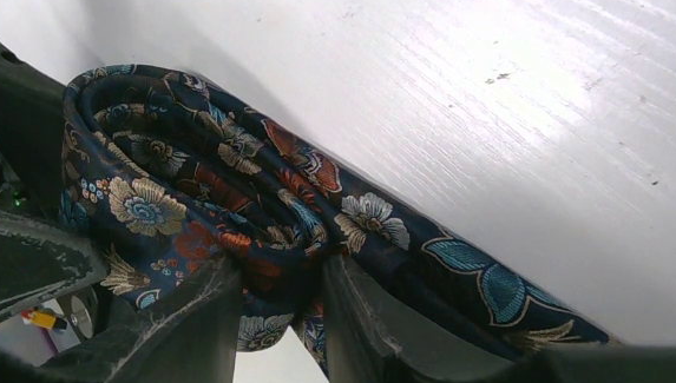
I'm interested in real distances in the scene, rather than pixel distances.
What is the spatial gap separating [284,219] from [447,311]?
55 mm

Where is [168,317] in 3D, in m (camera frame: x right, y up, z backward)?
(-0.030, -0.023, -0.088)

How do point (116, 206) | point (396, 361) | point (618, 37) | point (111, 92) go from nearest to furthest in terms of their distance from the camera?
point (396, 361) < point (618, 37) < point (116, 206) < point (111, 92)

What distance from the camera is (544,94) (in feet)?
0.36

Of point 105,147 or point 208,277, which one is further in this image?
point 105,147

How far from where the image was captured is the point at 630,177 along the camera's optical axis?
105 millimetres

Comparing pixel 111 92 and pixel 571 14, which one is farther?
pixel 111 92

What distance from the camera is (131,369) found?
60 millimetres

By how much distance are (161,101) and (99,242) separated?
0.179ft

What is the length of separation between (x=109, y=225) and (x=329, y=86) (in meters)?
0.08

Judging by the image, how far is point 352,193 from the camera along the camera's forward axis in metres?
0.15

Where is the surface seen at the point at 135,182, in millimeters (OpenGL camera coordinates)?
(-58, 3, -141)

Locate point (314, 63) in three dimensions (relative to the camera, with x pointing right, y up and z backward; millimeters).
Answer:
(-7, 38, -151)

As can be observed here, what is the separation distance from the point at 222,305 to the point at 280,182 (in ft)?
0.20

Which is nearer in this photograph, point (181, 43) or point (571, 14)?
point (571, 14)

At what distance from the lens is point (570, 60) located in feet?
0.35

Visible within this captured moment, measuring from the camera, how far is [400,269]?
0.14 m

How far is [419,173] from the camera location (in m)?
0.14

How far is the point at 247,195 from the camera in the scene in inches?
6.50

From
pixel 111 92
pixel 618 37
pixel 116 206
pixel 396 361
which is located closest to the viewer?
pixel 396 361

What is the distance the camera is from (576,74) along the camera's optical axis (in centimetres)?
10.7

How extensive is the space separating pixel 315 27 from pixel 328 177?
0.04 meters

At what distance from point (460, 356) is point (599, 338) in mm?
55
